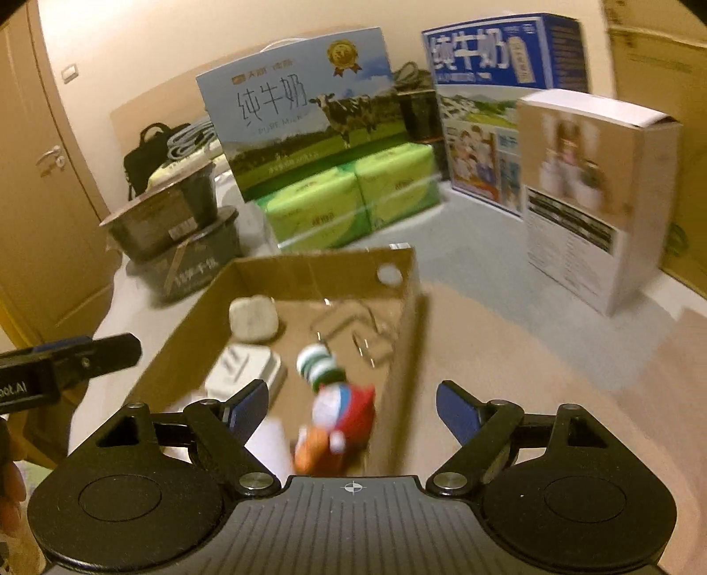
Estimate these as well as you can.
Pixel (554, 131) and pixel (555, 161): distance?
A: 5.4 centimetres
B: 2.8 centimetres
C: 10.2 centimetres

B

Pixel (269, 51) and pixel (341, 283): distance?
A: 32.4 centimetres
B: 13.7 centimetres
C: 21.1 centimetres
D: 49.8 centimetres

A

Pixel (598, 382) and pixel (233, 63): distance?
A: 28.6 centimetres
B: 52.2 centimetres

B

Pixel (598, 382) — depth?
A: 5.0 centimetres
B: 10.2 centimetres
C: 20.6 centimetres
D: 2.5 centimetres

C

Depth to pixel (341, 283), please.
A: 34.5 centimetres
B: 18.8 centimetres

A

